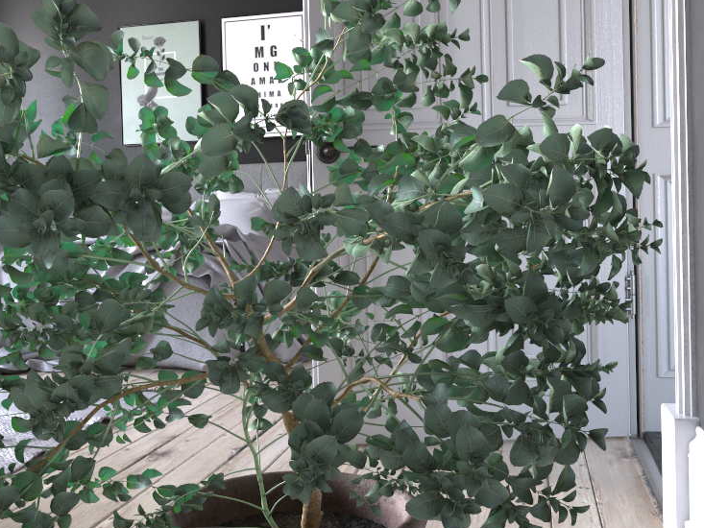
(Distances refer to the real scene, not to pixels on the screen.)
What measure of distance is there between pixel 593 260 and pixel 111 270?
4.23 m

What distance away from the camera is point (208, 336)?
14.5 feet

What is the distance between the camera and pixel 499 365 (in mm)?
834

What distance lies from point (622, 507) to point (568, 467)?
1.60 m

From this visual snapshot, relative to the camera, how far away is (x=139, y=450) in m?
2.86

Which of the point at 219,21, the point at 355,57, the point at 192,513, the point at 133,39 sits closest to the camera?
the point at 133,39

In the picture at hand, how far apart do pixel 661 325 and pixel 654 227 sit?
0.33 meters

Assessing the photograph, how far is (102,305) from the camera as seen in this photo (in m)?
0.79

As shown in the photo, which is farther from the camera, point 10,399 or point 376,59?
point 376,59

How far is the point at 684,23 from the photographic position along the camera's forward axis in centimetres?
172

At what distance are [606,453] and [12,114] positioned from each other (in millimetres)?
2493

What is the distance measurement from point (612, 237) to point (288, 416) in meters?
0.56

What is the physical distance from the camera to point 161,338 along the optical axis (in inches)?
176

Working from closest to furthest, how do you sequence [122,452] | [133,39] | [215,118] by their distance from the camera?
[215,118], [133,39], [122,452]

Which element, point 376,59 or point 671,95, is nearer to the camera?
point 376,59

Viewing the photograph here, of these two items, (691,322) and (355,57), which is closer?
(355,57)

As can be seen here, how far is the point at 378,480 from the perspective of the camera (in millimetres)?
1087

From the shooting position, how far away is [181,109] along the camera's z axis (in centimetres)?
745

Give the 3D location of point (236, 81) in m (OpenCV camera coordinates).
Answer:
(-0.14, -0.23, 1.05)

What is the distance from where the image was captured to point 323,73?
1.10m

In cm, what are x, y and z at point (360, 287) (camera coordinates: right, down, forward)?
(1, 3, 111)

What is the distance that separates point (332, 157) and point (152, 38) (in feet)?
17.2

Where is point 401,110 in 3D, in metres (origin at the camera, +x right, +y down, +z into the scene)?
(0.17, -0.52, 2.86)
